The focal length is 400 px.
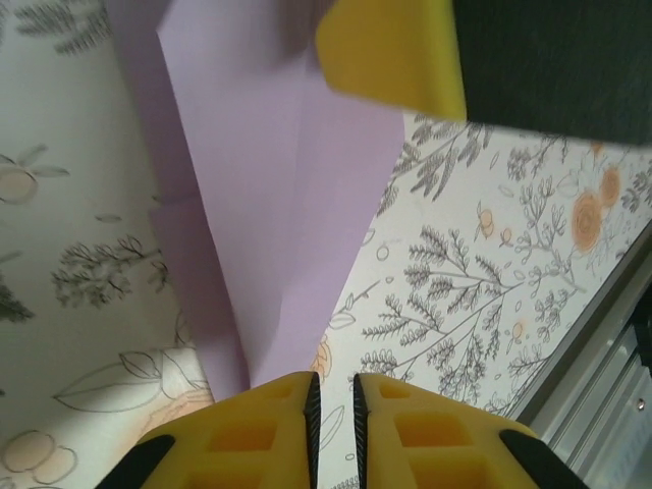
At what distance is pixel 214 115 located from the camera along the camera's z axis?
11.9cm

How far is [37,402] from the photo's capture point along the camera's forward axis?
0.331 ft

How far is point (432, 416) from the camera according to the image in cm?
7.0

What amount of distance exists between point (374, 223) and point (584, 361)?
0.688ft

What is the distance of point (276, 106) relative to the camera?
5.13 inches

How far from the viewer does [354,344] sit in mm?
157

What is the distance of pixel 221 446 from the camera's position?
6.9cm

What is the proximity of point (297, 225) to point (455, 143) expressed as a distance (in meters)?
0.09

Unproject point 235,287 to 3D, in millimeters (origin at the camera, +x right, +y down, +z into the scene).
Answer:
(-30, 14, 128)

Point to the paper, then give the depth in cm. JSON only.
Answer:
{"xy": [275, 204], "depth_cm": 13.3}

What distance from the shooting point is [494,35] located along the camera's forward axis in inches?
2.58

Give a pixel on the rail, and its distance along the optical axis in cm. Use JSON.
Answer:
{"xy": [601, 336], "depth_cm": 28.1}

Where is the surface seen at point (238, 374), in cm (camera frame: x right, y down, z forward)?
(-3.0, 4.3, 13.1)

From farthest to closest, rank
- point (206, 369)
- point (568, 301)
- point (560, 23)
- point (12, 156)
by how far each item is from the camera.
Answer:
point (568, 301) → point (206, 369) → point (12, 156) → point (560, 23)

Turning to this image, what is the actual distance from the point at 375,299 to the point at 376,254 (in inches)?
0.72

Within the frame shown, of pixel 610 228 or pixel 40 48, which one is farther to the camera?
pixel 610 228

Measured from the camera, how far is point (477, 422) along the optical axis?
0.07m

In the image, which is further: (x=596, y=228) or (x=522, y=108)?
(x=596, y=228)
